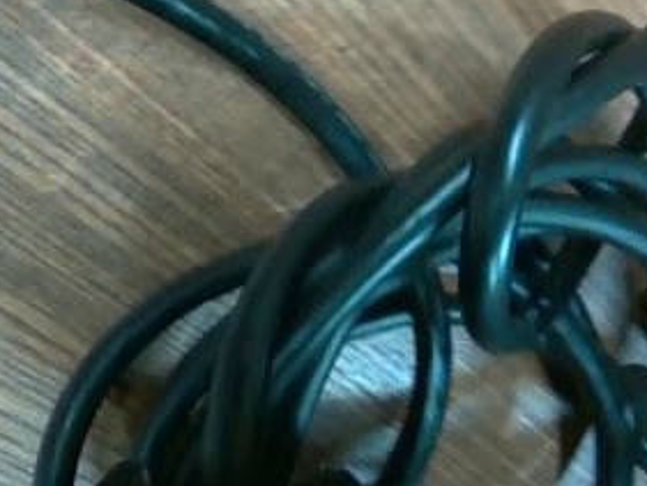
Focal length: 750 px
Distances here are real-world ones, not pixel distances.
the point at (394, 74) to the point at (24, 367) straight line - 7 centimeters
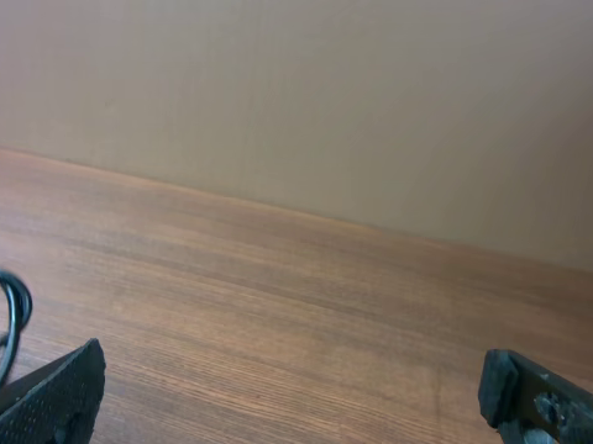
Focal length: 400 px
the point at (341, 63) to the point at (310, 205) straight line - 22 centimeters
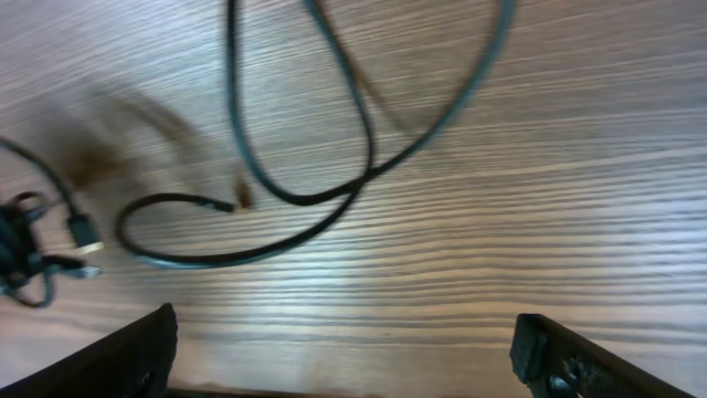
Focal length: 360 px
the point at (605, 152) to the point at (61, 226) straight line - 46 centimeters
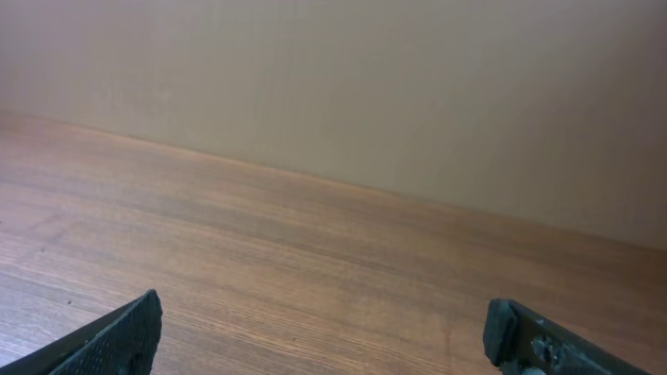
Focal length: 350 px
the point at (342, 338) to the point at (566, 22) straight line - 52 centimeters
